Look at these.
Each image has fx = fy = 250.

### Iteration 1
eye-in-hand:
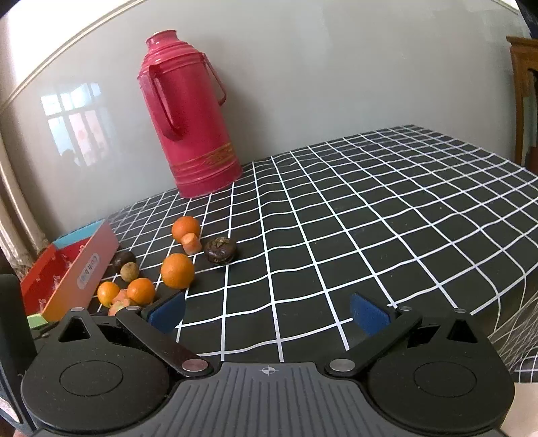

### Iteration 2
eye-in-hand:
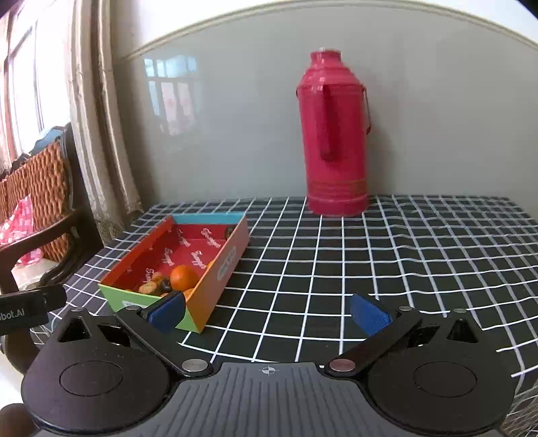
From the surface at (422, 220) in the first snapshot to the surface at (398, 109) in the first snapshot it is 50 cm.
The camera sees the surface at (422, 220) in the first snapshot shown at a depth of 25 cm.
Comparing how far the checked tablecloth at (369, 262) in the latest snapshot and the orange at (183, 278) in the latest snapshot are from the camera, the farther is the checked tablecloth.
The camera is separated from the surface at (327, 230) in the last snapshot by 50 cm.
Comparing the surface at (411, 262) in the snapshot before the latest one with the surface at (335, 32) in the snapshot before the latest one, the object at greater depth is the surface at (335, 32) in the snapshot before the latest one.
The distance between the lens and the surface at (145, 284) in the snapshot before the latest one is 25 cm.
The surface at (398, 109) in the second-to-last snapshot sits 58 cm from the camera.
